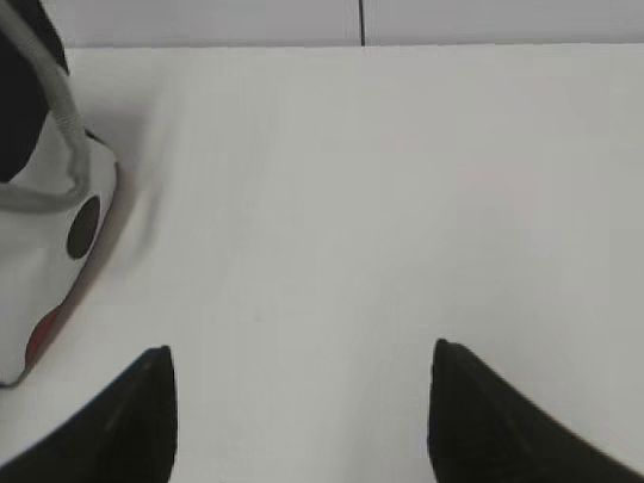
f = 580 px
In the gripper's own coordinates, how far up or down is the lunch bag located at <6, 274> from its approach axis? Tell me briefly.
It's 8.6 cm down.
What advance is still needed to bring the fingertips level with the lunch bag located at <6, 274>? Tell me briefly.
24.0 cm.
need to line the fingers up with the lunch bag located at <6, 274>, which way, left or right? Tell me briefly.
From what I can see, left.
